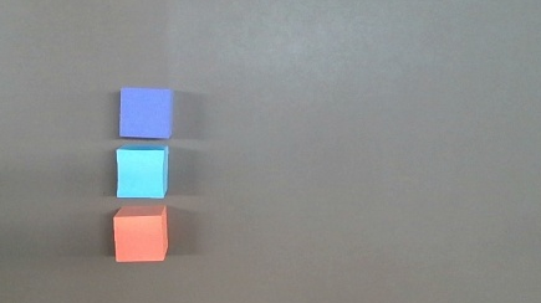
I need the actual distance from the orange block located at x=141, y=226 to the blue block located at x=141, y=164, not the on-screen one. Answer in inches. Roughly is fine. Digits only.
3
Would the blue block located at x=141, y=164 go between two walls 4 inches apart?
yes
